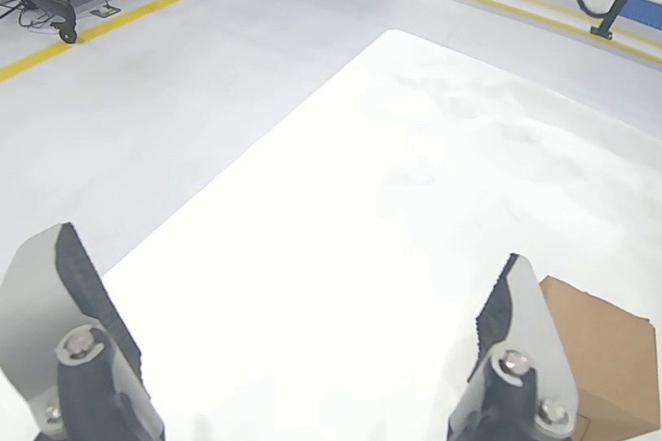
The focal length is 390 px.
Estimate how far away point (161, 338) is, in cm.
29.6
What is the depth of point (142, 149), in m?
1.332
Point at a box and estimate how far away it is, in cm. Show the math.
Pixel: (607, 363)
Opposite edges: (595, 296), (626, 438)
Size in pixels = sqrt((626 - 595)^2 + (438 - 296)^2) = 145 px
Physical size: about 9.3 cm
Distance = focal length * physical size / size in pixels = 390 * 9.3 / 145 = 25.0 cm
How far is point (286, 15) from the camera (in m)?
2.136
